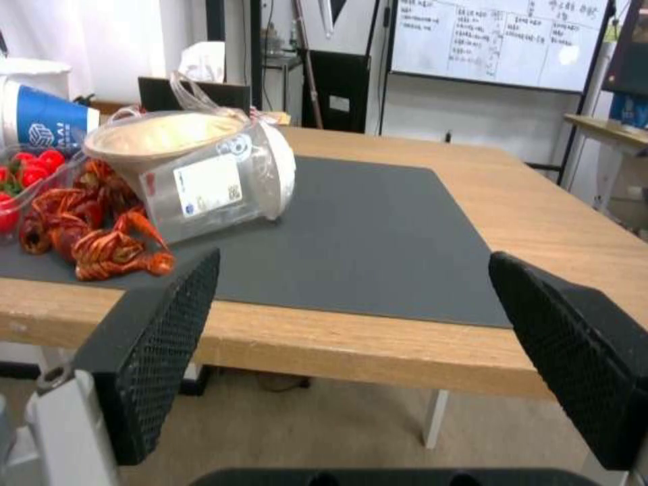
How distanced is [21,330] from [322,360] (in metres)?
0.23

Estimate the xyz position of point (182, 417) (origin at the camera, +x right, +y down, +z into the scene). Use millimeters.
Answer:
(-474, 425, 1077)

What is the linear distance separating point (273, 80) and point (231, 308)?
5.902 feet

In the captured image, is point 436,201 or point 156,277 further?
point 436,201

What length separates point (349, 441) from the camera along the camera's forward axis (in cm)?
107.1

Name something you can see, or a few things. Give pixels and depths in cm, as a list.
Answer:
- table (405, 351): 24.0 cm

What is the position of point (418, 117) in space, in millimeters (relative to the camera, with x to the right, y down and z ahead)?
(808, -844, 2843)

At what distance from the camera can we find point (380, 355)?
236 mm

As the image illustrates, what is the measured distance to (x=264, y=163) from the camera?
1.121 feet

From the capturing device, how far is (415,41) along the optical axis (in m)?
2.35

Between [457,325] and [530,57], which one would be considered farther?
[530,57]

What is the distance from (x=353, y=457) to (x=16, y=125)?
1.00 meters

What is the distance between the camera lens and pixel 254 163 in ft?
1.11

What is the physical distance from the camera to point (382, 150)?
72.2cm

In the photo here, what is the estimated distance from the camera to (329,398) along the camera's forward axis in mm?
1195

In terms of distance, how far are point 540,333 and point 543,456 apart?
129.0cm

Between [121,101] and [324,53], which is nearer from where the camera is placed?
[121,101]

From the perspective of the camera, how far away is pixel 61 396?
6.1cm
